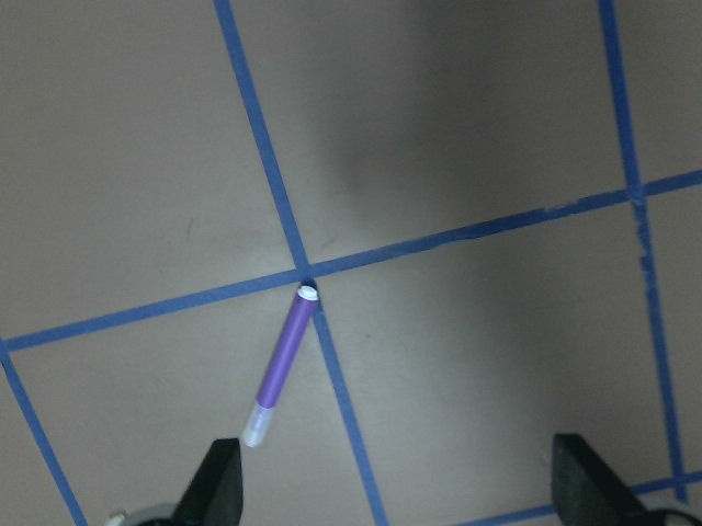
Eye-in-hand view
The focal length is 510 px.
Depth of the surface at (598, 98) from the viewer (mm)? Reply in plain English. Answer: 305 mm or so.
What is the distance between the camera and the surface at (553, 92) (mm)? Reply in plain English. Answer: Its depth is about 304 mm.
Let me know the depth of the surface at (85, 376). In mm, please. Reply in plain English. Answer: I'd say 354 mm.
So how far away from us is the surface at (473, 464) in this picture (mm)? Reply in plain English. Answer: 366 mm, roughly.
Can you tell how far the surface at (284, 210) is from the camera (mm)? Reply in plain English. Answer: 324 mm from the camera.
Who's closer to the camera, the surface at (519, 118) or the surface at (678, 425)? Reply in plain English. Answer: Should be the surface at (519, 118).
